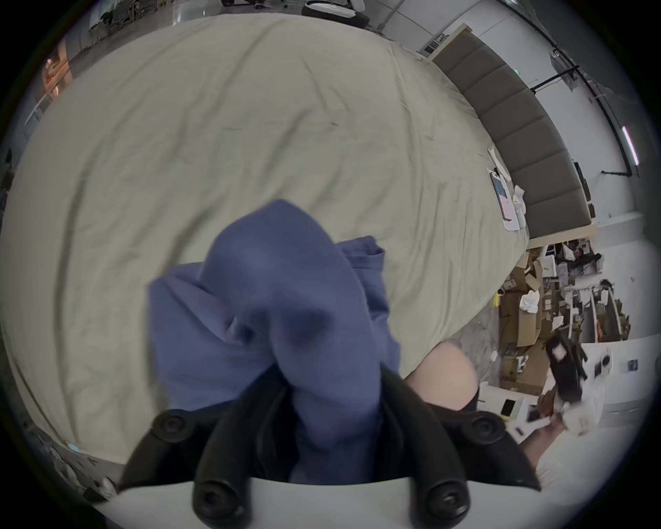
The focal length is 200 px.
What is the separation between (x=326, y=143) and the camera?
0.726 feet

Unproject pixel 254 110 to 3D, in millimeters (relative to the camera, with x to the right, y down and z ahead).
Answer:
(-100, -204, 192)

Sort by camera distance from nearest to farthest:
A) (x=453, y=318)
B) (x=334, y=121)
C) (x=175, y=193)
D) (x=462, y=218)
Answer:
(x=175, y=193)
(x=334, y=121)
(x=453, y=318)
(x=462, y=218)

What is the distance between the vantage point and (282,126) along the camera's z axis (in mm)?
203

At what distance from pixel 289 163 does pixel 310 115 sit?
0.10m

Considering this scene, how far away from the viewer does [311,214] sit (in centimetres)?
19.9

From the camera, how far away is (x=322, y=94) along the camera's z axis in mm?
237

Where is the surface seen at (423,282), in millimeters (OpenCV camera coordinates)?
(126, 24, 248)

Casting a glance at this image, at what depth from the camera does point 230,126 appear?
178 mm

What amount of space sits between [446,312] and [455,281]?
0.06 metres

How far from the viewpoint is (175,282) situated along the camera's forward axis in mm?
110

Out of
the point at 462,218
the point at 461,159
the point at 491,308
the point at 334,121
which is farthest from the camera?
the point at 491,308

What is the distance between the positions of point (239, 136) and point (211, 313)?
0.651 feet

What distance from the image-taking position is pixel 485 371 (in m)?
1.20

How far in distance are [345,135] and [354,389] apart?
0.29m

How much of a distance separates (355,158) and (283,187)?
0.11 metres

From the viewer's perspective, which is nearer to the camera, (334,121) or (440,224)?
(334,121)

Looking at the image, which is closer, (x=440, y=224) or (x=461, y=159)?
(x=440, y=224)

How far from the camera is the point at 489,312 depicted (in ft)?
4.13

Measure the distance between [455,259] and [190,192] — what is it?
0.38m

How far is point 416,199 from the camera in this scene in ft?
0.87

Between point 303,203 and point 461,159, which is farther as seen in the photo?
point 461,159

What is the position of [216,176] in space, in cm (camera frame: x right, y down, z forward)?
(-11.9, -9.2, 16.6)
